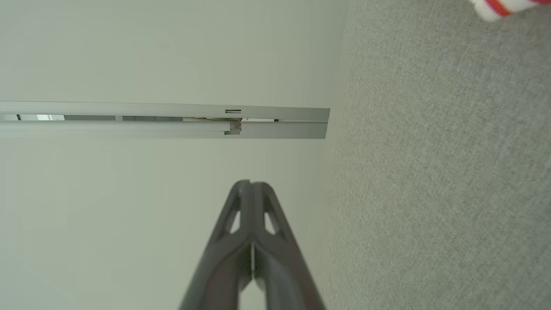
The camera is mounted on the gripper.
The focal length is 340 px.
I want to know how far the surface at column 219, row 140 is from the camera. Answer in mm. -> Around 666 mm
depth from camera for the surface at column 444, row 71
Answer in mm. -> Around 208 mm
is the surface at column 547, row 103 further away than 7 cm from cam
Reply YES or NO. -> YES
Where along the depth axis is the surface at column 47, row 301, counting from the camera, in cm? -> Around 77.7 cm
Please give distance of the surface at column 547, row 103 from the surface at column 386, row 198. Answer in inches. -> Around 5.5 in
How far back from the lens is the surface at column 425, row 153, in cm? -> Around 22.4 cm
